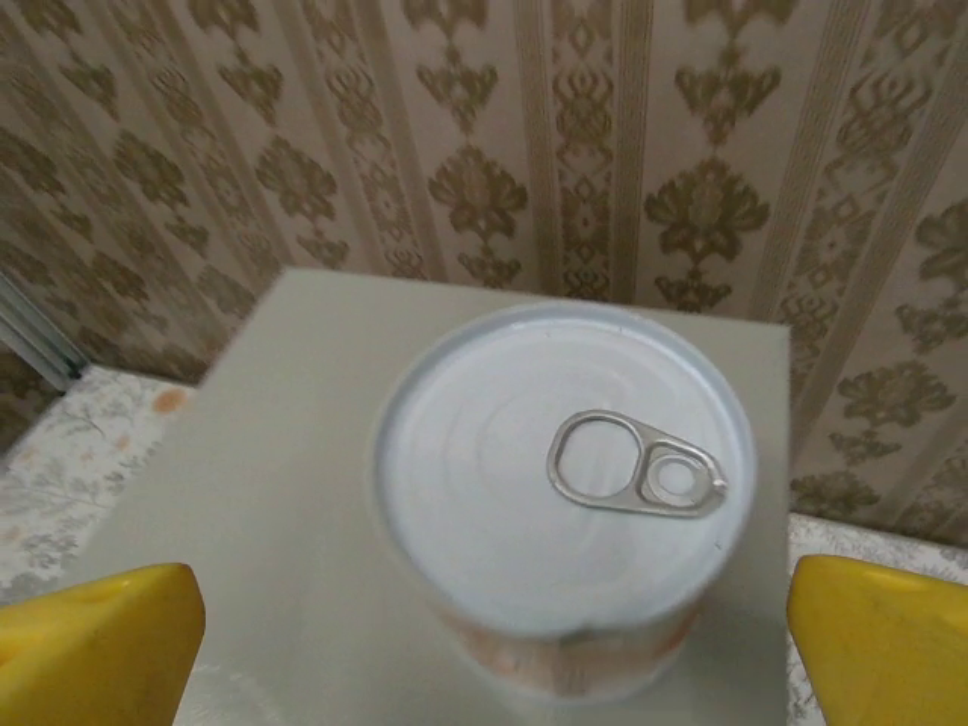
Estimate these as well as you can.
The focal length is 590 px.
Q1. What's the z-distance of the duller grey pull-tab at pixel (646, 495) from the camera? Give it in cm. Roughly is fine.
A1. 11

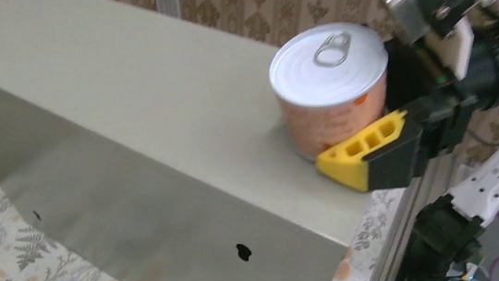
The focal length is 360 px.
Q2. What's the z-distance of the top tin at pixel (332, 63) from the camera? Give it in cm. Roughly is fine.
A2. 23

